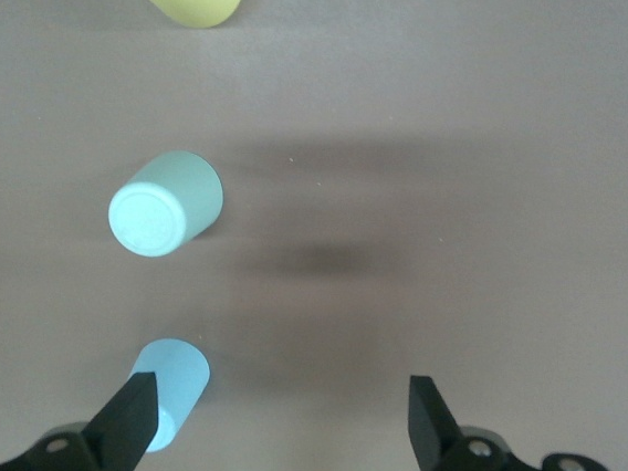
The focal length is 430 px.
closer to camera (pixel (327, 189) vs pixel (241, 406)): pixel (327, 189)
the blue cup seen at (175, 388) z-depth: 379 millimeters
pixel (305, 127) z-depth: 359 millimeters
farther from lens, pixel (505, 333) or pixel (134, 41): pixel (505, 333)
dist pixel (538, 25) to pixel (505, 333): 278 millimeters
